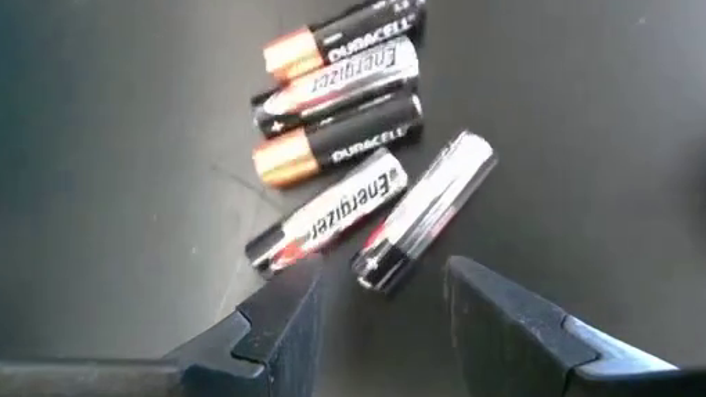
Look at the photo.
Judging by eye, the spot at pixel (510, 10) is 143mm from the camera.
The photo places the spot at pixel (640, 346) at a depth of 126mm.
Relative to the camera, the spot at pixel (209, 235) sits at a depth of 142mm.
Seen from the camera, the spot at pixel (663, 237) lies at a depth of 129mm.
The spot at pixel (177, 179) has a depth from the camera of 145mm.
